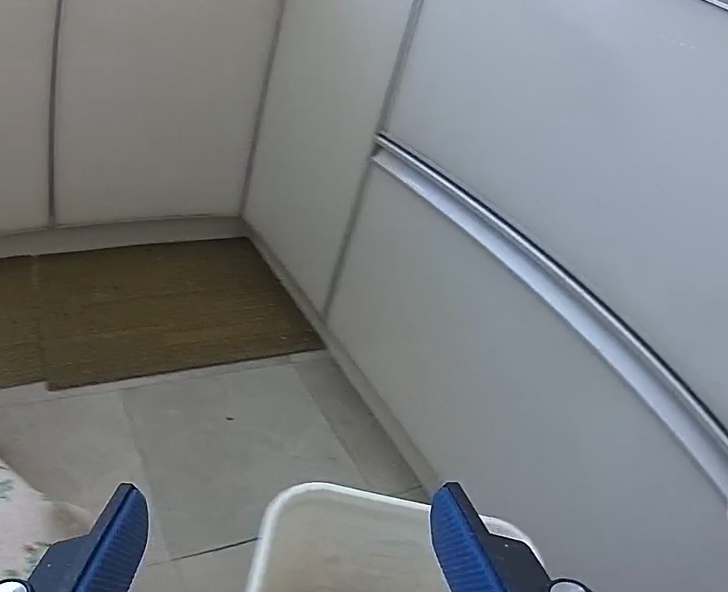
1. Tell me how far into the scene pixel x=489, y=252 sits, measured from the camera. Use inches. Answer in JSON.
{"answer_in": 21.1}
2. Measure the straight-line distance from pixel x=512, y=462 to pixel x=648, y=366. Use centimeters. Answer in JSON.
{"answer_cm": 20.1}
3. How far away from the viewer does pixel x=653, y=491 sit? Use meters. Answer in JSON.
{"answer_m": 0.379}
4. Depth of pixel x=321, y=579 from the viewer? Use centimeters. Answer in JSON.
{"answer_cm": 41.7}
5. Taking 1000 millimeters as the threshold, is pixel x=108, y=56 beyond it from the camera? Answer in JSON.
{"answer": false}
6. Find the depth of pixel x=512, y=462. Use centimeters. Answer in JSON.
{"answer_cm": 52.3}
